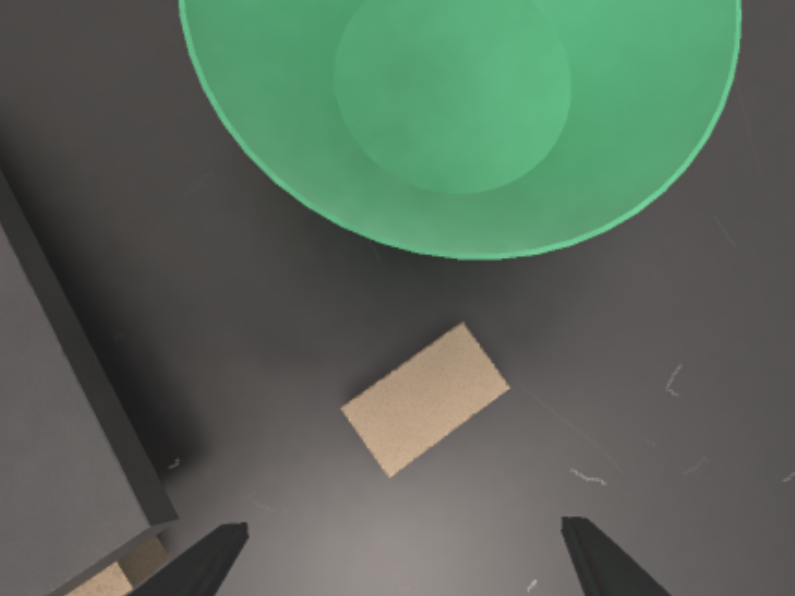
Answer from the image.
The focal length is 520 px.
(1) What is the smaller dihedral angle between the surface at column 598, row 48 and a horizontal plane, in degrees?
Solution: 52
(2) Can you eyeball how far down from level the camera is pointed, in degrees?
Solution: 82
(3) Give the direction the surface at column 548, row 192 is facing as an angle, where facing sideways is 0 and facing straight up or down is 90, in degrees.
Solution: 37
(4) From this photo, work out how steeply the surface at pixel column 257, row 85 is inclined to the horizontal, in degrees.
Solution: 56
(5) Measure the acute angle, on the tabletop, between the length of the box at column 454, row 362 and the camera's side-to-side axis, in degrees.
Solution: 35
